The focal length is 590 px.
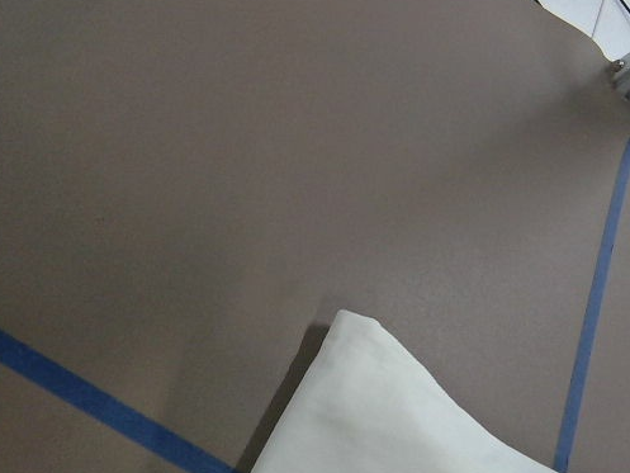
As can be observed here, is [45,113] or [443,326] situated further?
[443,326]

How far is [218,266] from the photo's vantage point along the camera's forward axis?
0.906 feet

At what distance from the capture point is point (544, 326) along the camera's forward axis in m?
0.340

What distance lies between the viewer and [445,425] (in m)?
0.291

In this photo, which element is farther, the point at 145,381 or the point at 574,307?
the point at 574,307

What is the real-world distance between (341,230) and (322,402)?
90 millimetres

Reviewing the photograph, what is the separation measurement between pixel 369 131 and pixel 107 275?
16.8cm

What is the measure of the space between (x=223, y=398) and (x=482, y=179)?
0.209 metres

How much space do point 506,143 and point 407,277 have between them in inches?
5.17

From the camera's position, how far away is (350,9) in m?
0.372

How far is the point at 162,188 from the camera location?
0.279m

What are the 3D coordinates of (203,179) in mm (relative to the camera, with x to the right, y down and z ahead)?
(-54, -28, 289)

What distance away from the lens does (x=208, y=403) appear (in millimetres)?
250

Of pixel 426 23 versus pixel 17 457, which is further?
pixel 426 23

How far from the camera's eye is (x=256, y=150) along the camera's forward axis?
0.308 m

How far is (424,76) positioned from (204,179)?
6.62 inches

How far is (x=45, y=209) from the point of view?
0.254 meters

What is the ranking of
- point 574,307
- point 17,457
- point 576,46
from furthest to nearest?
point 576,46 > point 574,307 > point 17,457

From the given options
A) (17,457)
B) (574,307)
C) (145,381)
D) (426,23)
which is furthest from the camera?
(426,23)

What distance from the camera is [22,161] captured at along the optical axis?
0.258 meters

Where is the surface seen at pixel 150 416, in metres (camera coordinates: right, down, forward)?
(-0.067, 0.073, 0.240)

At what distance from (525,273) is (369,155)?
0.117 m

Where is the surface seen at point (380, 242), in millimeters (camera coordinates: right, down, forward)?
(35, 3, 317)
